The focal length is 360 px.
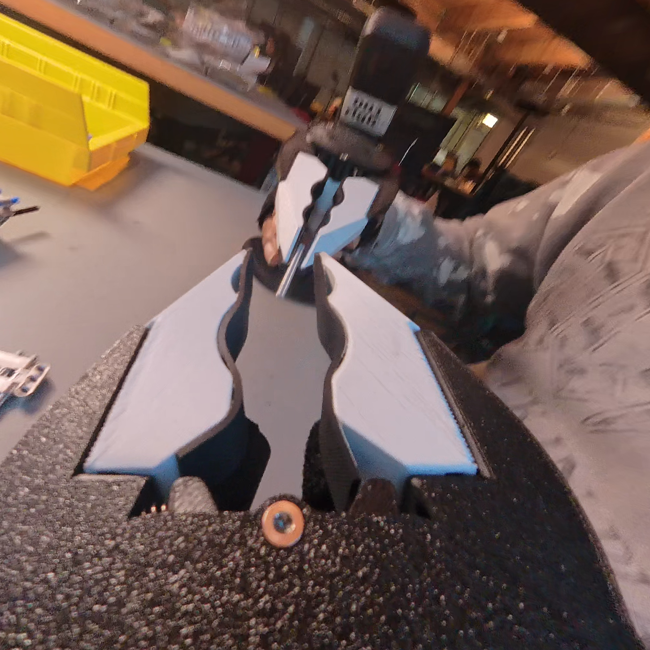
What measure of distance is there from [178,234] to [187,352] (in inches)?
14.24

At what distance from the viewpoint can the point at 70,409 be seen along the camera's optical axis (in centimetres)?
7.0

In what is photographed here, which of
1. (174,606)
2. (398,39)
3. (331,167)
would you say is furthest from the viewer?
(331,167)

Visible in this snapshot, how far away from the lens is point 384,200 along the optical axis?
0.826ft

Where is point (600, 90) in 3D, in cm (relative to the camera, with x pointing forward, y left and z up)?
(496.6, -363.7, 316.0)

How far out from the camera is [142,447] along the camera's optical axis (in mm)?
65

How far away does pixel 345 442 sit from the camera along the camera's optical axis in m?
0.073

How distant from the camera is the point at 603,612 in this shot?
0.055 m

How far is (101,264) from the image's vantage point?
0.967 feet

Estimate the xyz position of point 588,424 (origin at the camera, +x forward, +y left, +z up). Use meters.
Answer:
(0.252, -0.163, -0.060)

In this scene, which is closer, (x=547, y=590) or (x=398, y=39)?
(x=547, y=590)

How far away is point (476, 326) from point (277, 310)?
0.264 meters

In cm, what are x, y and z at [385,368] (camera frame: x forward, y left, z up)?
(8.7, -1.3, -0.9)

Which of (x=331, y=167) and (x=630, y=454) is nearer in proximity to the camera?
(x=630, y=454)

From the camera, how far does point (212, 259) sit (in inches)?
15.54

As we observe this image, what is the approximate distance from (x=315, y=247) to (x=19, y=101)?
0.339m

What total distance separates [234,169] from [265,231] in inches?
18.89

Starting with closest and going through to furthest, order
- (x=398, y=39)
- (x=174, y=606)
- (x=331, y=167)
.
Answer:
1. (x=174, y=606)
2. (x=398, y=39)
3. (x=331, y=167)

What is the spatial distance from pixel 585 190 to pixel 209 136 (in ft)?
1.895

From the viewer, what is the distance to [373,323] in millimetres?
100

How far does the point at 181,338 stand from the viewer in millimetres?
89

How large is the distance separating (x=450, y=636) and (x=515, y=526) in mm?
21
